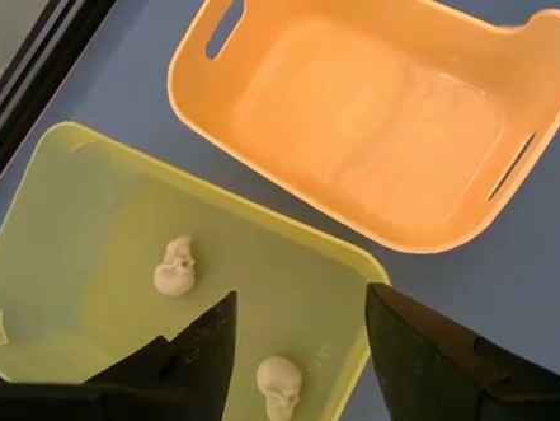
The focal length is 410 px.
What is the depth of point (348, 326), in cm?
21.0
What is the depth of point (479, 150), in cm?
19.7
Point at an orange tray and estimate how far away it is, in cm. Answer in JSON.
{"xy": [386, 102], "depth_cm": 21.4}
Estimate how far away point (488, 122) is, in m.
0.197
